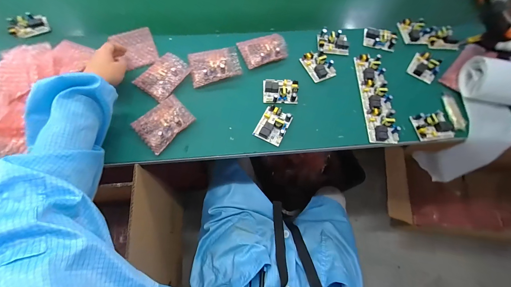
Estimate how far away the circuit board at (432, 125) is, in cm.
49.2
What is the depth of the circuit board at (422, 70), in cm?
56.5
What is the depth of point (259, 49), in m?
0.534
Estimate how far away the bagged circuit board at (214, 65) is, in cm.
52.3
